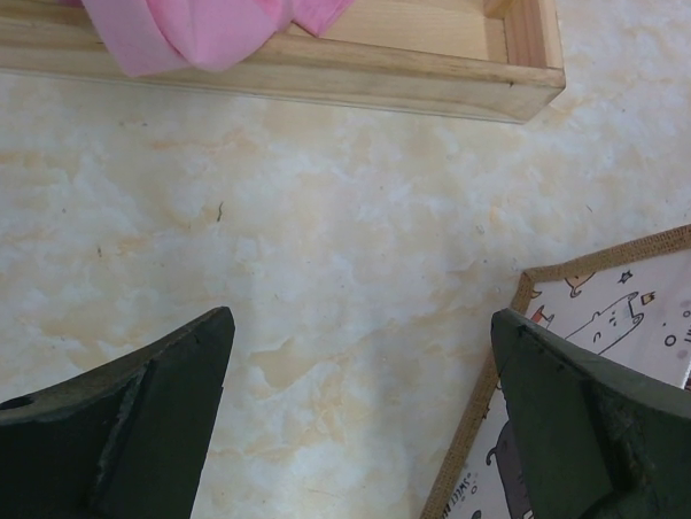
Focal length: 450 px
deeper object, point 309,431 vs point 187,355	point 309,431
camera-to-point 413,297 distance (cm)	31.8
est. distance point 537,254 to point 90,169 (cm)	32.6
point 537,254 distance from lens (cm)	34.7
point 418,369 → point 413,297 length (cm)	5.0
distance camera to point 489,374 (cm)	31.4
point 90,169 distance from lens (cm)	29.5
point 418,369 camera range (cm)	30.7
